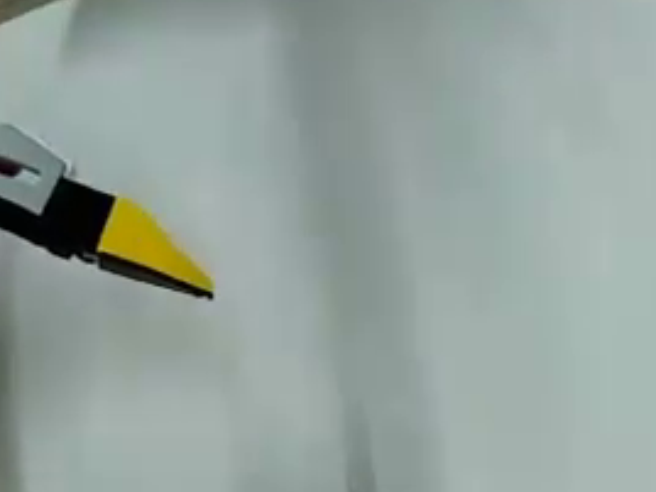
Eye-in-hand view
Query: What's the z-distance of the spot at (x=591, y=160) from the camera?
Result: ~28.1 cm
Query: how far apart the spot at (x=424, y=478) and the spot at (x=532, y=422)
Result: ~5.7 cm
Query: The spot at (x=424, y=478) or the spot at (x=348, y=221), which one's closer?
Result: the spot at (x=424, y=478)
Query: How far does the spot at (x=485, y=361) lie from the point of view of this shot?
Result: ~22.7 cm
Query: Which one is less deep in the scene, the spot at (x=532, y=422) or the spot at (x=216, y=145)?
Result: the spot at (x=532, y=422)
